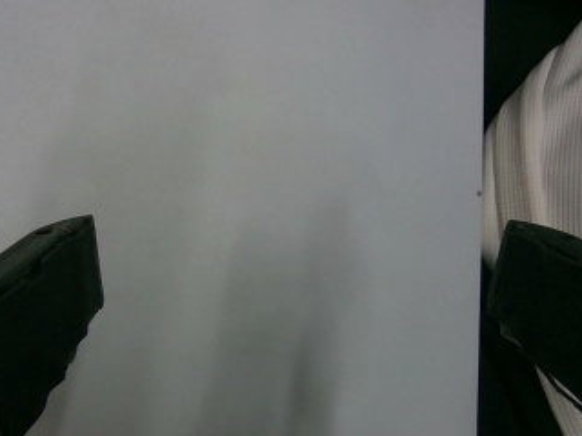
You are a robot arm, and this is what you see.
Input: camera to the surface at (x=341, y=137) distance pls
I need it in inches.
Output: 7.2 in
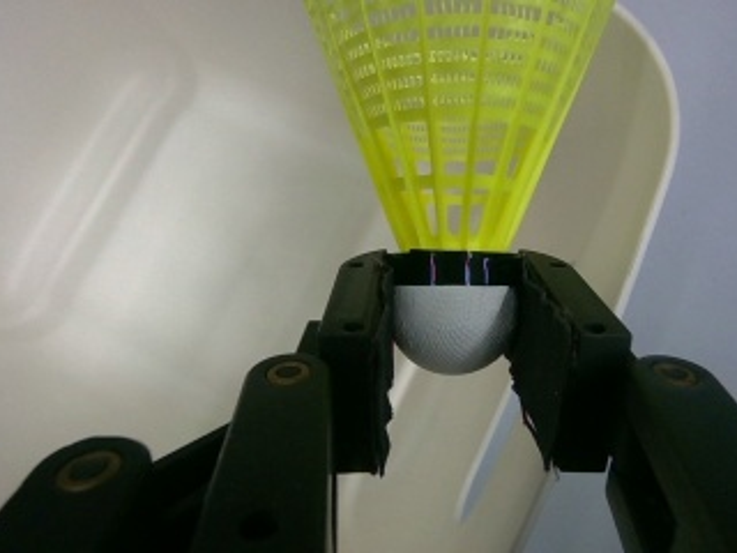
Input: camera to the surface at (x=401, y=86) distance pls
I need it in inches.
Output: 3.5 in
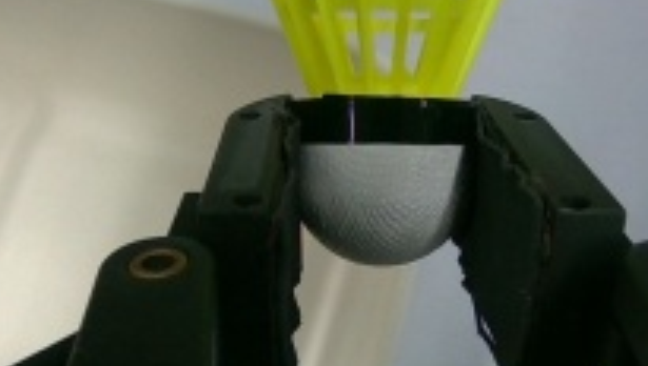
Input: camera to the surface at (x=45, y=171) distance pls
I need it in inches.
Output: 13.8 in
